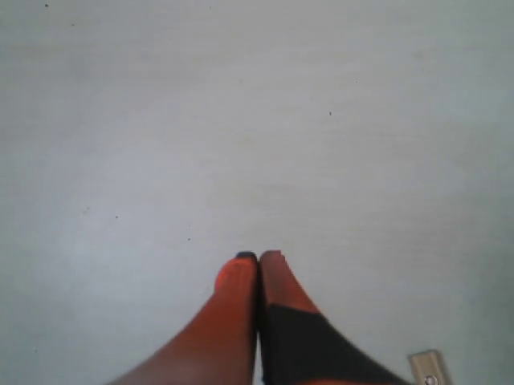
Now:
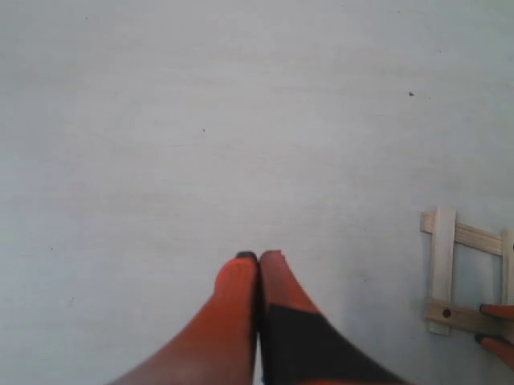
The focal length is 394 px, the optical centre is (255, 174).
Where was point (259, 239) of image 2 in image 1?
[397, 235]
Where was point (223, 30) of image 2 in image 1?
out of view
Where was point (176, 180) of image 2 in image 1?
[300, 169]
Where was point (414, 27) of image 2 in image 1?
out of view
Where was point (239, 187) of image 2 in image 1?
[372, 175]
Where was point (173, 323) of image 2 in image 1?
hidden
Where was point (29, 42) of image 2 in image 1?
[161, 41]
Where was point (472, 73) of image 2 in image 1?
out of view
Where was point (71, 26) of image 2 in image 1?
[197, 18]
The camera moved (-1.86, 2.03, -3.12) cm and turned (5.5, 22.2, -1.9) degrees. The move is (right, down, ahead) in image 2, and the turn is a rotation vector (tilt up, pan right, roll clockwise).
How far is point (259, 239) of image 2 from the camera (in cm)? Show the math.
Same point in image 1: (397, 235)
Lens distortion: small
Corrected for the turn = (397, 235) rotated by (-5.5, -22.2, 1.9) degrees = (237, 272)
Shift in y = 272 − 239 = 33 px
Pixels from centre = 272 − 174 = 98 px
Depth = (focal length × move down − pixels from centre × move ahead) / shift = (394 × 2.03 − 98 × (-3.12)) / 33 = (799.82 − (-305.76)) / 33 = 1105.58 / 33 = 33.5 cm
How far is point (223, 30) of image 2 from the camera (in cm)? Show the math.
Same point in image 1: out of view, so can't triangulate
Depth by eye ≈ 39.0 cm
